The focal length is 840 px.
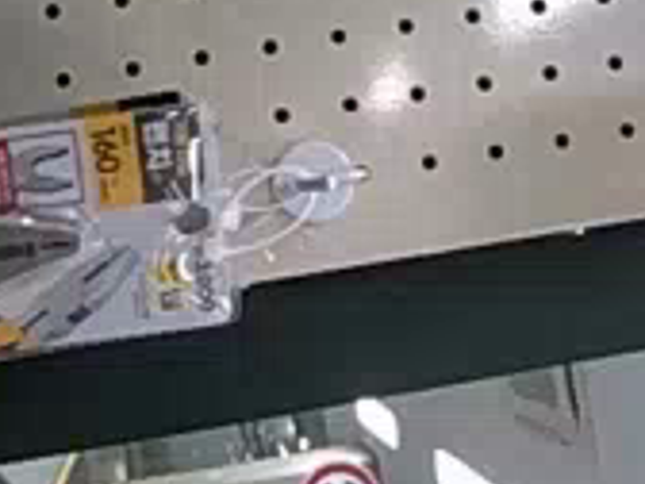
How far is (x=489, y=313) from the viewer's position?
1.283 feet

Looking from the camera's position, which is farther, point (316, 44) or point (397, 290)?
point (397, 290)

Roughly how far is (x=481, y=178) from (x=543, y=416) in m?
3.70

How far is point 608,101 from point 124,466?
4.37 meters

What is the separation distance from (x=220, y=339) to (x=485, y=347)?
0.12 meters

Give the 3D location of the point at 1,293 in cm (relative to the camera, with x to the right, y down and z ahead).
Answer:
(-9.8, 1.6, 24.5)

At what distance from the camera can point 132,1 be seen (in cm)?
33.6

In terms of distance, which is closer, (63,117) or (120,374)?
(63,117)

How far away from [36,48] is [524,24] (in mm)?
205

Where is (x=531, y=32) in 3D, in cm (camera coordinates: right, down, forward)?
(8.7, -8.9, 36.8)

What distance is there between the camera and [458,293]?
0.39 meters

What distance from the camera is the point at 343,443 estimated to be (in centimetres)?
460.3

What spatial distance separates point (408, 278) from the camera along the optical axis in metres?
0.38

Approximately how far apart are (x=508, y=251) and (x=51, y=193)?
0.22m

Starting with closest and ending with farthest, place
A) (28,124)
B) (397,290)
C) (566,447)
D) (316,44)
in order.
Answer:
(28,124), (316,44), (397,290), (566,447)

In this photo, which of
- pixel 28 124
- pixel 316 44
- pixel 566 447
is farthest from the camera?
pixel 566 447

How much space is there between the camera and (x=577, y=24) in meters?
0.37

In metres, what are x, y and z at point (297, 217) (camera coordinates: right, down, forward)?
(-0.011, -0.010, 0.347)

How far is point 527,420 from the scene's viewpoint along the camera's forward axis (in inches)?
154.74

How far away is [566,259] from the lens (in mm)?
397

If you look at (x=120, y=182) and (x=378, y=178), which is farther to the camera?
(x=378, y=178)

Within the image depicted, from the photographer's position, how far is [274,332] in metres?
0.37

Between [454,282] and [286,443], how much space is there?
14.119 feet
